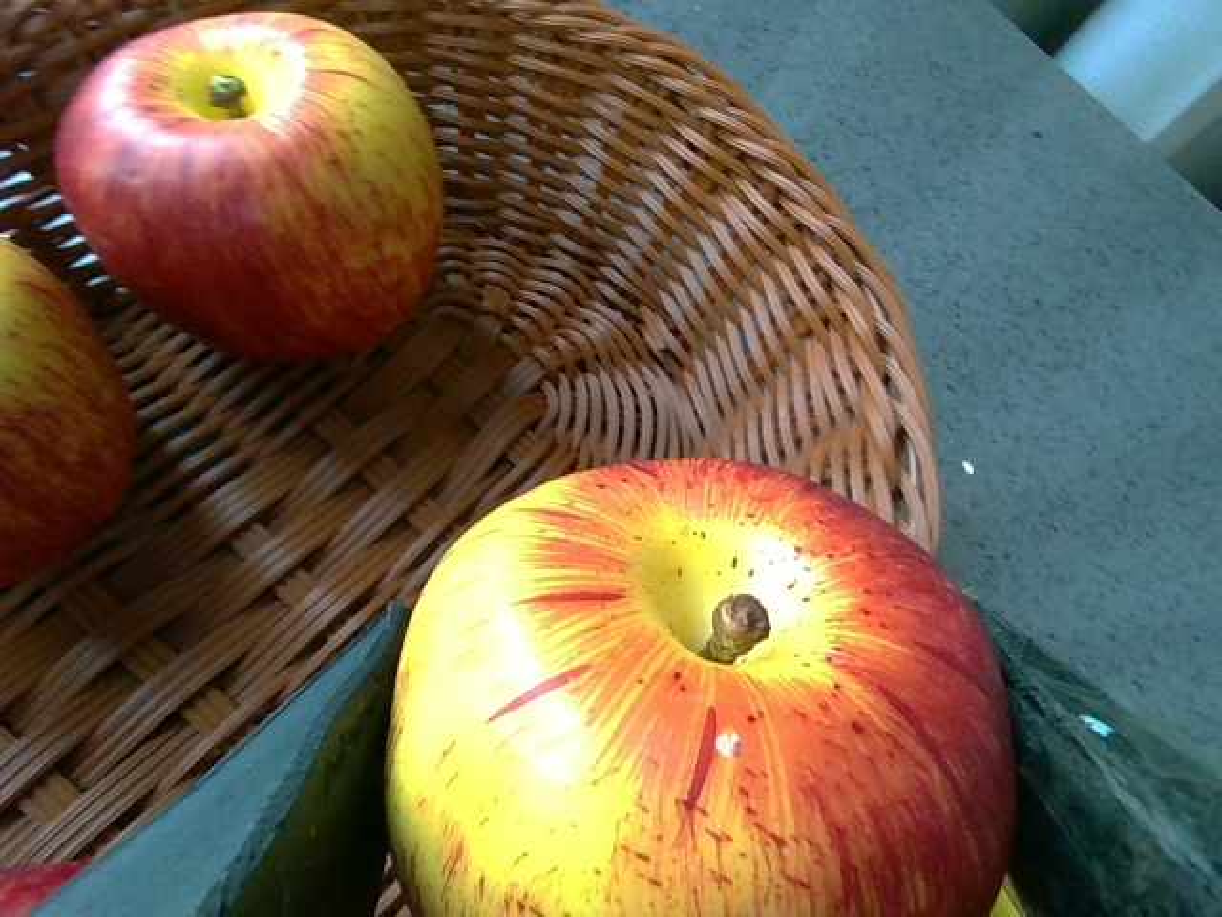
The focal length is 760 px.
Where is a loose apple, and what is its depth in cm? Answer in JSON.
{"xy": [251, 182], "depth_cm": 13.5}
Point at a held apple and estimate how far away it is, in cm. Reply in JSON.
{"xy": [707, 709], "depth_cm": 6.6}
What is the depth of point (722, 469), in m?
0.10
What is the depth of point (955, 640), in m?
0.08
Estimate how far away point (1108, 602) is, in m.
0.25
